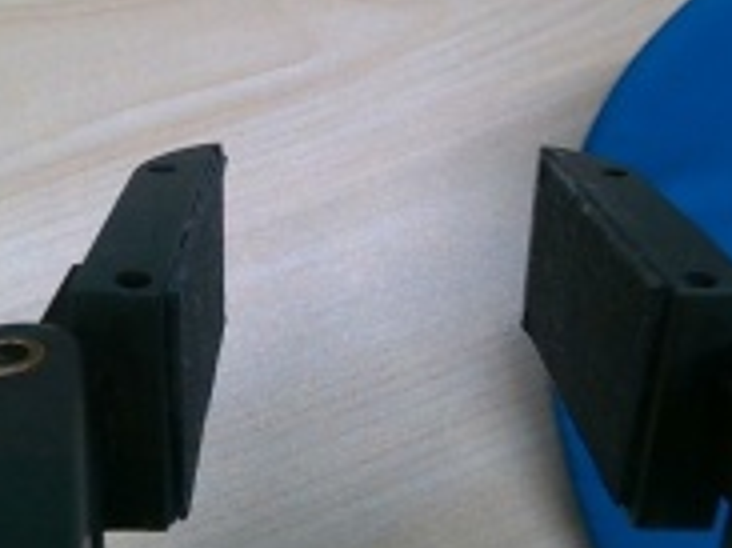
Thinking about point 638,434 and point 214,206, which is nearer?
point 638,434

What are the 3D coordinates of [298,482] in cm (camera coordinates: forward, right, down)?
(14.3, -1.1, 3.4)

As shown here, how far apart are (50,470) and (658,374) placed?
0.176ft

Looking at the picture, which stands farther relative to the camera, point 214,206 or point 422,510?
point 422,510

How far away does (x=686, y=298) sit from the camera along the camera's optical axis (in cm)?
7.9

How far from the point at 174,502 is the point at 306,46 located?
12.2 cm

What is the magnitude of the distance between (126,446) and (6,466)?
2.2 cm

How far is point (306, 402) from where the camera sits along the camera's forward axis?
0.149 m

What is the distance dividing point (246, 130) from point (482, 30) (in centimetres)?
5.8

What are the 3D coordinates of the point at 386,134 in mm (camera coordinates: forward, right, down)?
(176, 4, -29)

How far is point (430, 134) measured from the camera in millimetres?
177

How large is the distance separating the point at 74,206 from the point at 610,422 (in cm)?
11.2

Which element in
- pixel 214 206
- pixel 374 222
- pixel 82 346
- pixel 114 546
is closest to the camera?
pixel 82 346

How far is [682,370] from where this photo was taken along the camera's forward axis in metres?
0.082

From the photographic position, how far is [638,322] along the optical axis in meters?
0.083

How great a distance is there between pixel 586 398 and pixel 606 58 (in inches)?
4.45

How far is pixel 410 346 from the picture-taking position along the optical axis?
0.155 m

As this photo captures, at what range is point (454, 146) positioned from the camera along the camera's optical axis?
17.6cm

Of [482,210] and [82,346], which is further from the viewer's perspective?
[482,210]

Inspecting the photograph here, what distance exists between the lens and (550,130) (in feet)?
0.587

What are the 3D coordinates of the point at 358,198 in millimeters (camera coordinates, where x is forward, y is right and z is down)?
(169, -2, -15)

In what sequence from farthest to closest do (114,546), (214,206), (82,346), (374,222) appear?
(374,222), (114,546), (214,206), (82,346)

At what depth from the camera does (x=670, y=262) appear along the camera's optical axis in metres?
0.083
